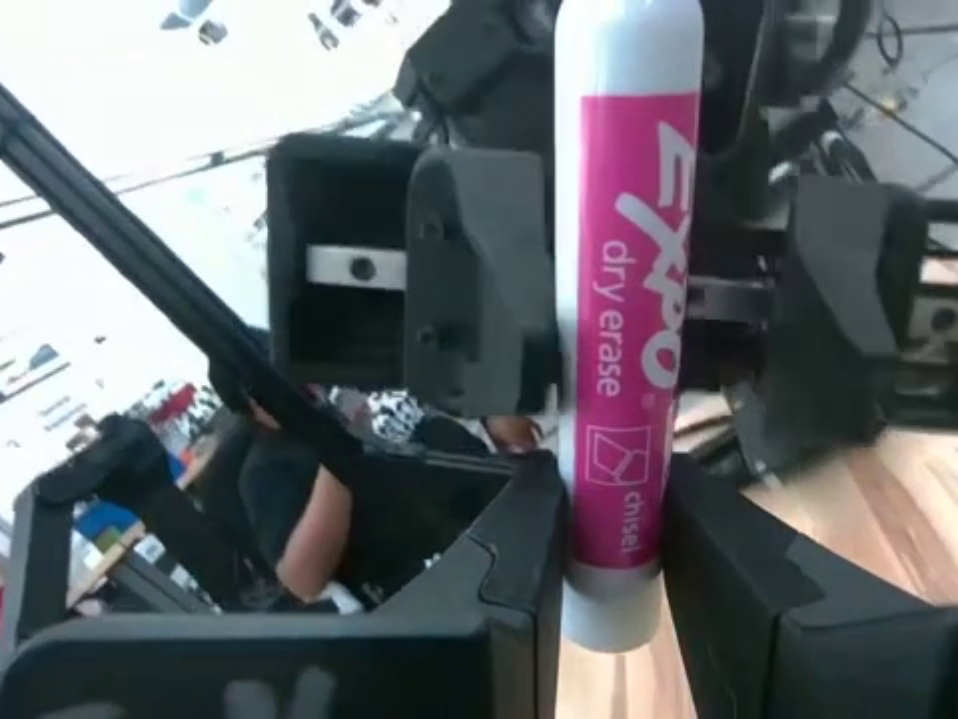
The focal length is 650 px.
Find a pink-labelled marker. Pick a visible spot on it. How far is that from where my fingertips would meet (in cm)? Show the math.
Where the fingertips would meet: pixel (609, 474), depth ≈ 10.9 cm
Pink-labelled marker: pixel (623, 300), depth ≈ 8.2 cm
Ahead = object depth - fingertip depth = 8.2 - 10.9 = -2.7 cm
Right of the fingertips ≈ -0.1 cm
Down from the fingertips ≈ -2.6 cm
Total distance = √(ahead² + right² + down²) = √((-2.7)² + (-0.1)² + (-2.6)²) = 3.7 cm
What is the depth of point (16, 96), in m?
0.50
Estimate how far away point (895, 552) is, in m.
0.43
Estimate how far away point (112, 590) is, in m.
2.99
